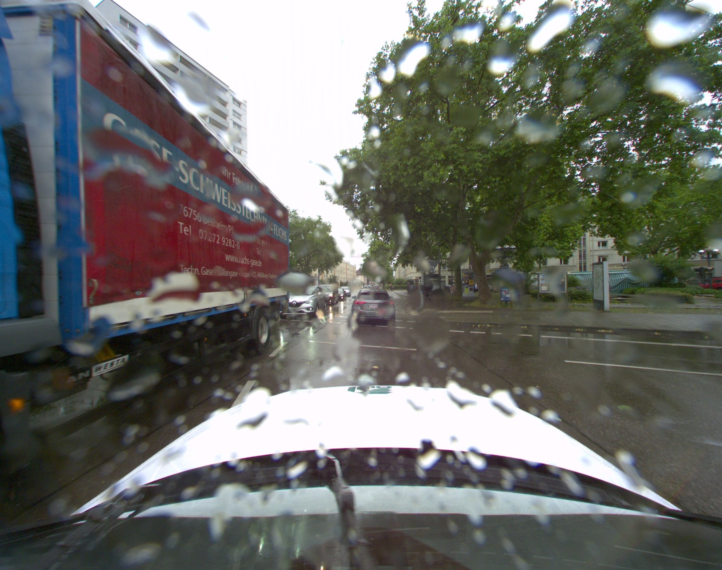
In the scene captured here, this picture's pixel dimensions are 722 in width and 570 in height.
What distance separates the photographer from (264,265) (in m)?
6.20

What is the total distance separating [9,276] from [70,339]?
1.90 ft

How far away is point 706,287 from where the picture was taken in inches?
981

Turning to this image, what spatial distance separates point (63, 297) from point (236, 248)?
2664 millimetres

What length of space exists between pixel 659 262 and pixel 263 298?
34.6 m

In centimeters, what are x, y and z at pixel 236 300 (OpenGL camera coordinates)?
(-229, -30, -478)

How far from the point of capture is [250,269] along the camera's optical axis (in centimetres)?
538

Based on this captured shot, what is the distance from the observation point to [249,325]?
5.65 m

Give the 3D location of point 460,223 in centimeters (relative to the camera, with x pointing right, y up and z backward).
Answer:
(689, 429, -1966)

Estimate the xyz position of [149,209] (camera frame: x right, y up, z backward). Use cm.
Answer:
(-223, 75, -278)

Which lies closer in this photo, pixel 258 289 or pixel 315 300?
pixel 258 289

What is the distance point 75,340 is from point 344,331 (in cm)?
797

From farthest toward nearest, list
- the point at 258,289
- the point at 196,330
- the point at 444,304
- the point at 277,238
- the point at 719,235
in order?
the point at 719,235
the point at 444,304
the point at 277,238
the point at 258,289
the point at 196,330

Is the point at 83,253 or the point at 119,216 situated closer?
the point at 83,253

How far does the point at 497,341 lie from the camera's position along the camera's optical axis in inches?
296

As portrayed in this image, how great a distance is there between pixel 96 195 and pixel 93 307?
0.93 meters

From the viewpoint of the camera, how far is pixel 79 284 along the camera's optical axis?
2254 millimetres

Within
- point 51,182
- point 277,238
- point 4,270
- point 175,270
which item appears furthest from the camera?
point 277,238

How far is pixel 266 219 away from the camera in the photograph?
6.35 meters

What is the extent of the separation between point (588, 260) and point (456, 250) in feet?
152

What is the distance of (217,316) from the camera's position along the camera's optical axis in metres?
3.99

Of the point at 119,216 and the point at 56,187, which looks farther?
the point at 119,216

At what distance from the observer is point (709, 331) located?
27.6 feet
